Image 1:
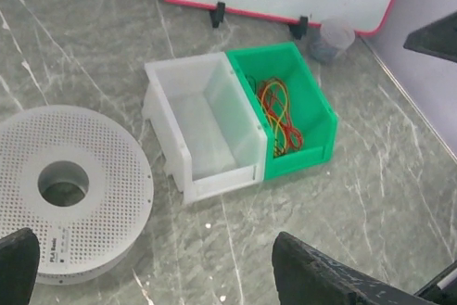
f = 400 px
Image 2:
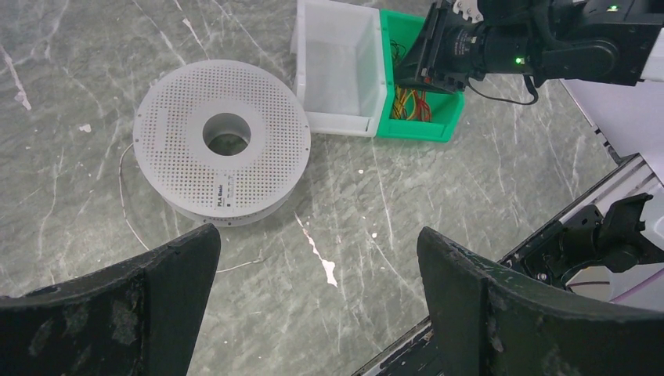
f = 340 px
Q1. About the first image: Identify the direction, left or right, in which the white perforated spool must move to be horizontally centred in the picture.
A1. Right.

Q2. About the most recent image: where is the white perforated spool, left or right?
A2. Left.

